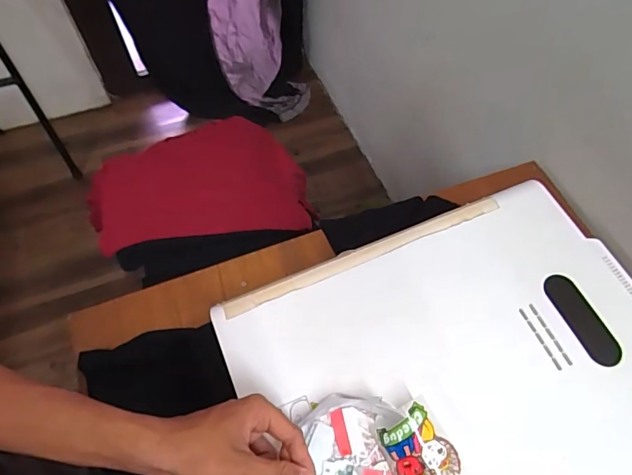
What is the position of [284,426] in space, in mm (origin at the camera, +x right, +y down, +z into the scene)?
(-28, 165, 394)

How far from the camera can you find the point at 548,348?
0.55 metres

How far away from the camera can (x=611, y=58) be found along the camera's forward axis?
1337 millimetres

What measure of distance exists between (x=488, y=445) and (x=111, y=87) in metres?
1.98

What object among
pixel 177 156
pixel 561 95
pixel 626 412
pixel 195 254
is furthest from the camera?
pixel 561 95

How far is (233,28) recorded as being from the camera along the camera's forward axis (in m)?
1.91

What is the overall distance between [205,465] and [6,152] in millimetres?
1983

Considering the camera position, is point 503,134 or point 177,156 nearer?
point 177,156

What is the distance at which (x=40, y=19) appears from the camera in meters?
1.60

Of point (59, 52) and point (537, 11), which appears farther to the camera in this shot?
point (59, 52)

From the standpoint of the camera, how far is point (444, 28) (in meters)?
1.53

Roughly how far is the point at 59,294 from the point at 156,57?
99.0 centimetres

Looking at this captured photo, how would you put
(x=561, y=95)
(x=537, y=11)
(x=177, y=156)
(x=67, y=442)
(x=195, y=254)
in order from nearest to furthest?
(x=67, y=442), (x=195, y=254), (x=177, y=156), (x=537, y=11), (x=561, y=95)

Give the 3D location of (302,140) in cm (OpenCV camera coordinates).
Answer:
(-5.7, -42.2, 197.0)

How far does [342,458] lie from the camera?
0.47 meters

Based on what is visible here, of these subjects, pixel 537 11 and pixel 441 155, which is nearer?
pixel 537 11

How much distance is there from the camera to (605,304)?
57.4 cm

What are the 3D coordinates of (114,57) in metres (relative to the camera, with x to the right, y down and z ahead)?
(-0.809, -0.724, 1.813)

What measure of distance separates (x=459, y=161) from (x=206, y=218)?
3.448ft

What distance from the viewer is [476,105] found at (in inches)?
62.94

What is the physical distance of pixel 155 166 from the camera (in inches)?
46.61

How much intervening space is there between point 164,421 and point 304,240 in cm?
47.2

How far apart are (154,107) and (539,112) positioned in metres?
1.55
